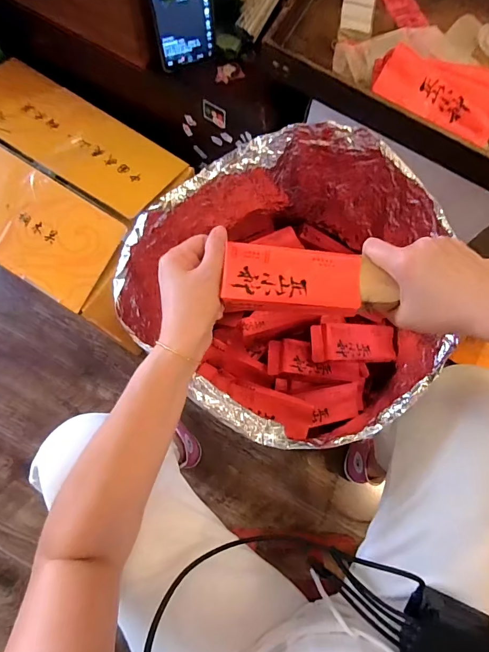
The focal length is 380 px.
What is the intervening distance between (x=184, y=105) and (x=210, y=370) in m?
0.394

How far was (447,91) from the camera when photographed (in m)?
0.468

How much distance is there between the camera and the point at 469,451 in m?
0.378

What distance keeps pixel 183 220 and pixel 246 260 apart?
0.604 ft

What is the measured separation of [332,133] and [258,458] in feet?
2.075

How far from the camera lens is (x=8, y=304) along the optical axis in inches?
35.70

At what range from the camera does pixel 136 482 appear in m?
0.315

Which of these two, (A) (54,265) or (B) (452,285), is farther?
(A) (54,265)

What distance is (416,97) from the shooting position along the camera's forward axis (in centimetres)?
46.9

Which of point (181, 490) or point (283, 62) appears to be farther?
point (283, 62)

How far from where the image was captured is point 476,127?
1.549 ft

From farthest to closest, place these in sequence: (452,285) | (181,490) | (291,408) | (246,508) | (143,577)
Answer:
1. (246,508)
2. (291,408)
3. (181,490)
4. (143,577)
5. (452,285)

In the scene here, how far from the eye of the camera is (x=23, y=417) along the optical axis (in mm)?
831

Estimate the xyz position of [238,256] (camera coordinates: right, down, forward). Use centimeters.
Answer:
(-0.4, -5.8, 34.2)

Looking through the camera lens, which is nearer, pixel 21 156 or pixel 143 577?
pixel 143 577

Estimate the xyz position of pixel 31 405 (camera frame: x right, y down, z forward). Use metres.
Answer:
(-0.474, 0.186, 0.841)

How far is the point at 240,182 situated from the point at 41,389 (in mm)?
664

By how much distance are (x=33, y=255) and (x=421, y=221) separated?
1.789ft

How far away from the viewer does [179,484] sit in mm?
436

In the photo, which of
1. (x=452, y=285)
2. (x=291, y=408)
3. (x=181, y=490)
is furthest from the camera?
(x=291, y=408)

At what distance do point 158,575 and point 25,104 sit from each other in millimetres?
736

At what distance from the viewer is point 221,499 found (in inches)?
31.01

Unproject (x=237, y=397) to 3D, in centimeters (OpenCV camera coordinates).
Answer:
(-0.9, 10.1, 50.5)
